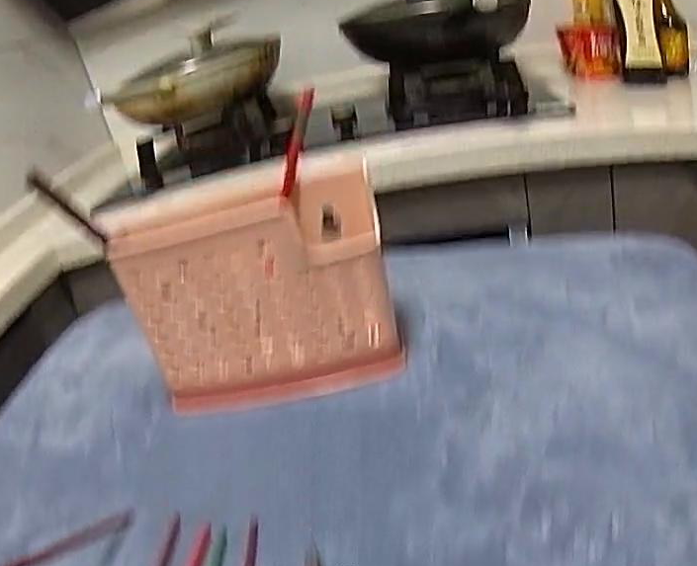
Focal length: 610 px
In this picture, how far from the camera is the spot at pixel [689, 189]?
(A) 187.9 cm
(B) 297.2 cm
(C) 118.9 cm
(D) 75.2 cm
D
From where the camera stands, is the spot at pixel [187, 154] or the spot at pixel [529, 339] closer?
(A) the spot at pixel [187, 154]
(B) the spot at pixel [529, 339]
B
Of the spot at pixel [157, 401] and the spot at pixel [664, 481], which is a longer way from the camera?
(A) the spot at pixel [664, 481]
(B) the spot at pixel [157, 401]
B
What distance is the spot at pixel [88, 465] from the camera at?
(A) 11.8 cm
(B) 80.3 cm
(C) 42.3 cm
(D) 22.3 cm
C
What's the distance between the spot at pixel [664, 481] and the spot at pixel [561, 78]?
(A) 214.3 cm
(B) 98.9 cm
B
depth from camera for the spot at pixel [561, 78]
(A) 54.8 cm
(B) 77.9 cm
(C) 110.9 cm
C
